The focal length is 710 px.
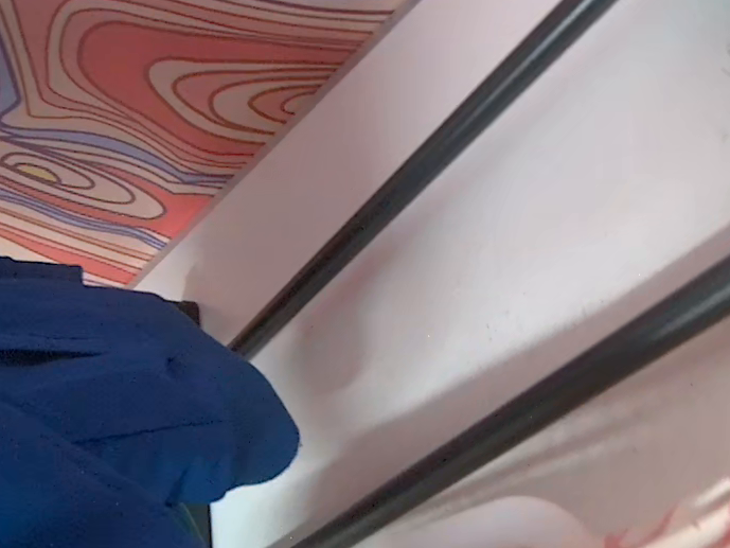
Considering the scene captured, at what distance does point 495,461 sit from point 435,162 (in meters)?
0.159

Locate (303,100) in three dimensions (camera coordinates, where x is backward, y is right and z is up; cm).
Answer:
(-65.0, -4.8, 14.3)

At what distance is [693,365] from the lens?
0.282 m

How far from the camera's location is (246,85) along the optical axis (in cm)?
63.4

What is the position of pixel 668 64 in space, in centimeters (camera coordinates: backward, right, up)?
(-31.9, 14.5, 9.4)

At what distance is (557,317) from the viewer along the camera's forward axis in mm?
347

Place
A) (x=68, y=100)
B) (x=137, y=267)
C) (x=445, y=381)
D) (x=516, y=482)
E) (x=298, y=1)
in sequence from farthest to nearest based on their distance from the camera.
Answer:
(x=137, y=267), (x=68, y=100), (x=298, y=1), (x=445, y=381), (x=516, y=482)

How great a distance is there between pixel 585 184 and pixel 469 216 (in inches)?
3.29

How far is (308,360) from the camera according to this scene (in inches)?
20.79

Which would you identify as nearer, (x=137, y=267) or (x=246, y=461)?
(x=246, y=461)

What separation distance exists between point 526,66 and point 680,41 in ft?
0.255

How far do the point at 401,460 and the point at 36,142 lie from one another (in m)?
0.461

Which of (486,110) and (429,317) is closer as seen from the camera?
(486,110)

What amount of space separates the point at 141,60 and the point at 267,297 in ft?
0.665

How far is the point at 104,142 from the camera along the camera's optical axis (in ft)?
2.294

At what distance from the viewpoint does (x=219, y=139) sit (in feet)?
2.284

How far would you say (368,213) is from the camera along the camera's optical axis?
444mm

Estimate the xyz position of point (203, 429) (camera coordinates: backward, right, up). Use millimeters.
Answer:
(-344, -69, -66)

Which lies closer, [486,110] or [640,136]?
[640,136]

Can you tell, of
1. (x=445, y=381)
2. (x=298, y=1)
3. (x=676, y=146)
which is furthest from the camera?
(x=298, y=1)

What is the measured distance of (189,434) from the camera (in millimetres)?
337

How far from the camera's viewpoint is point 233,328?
25.21 inches

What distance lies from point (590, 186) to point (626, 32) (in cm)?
7.5
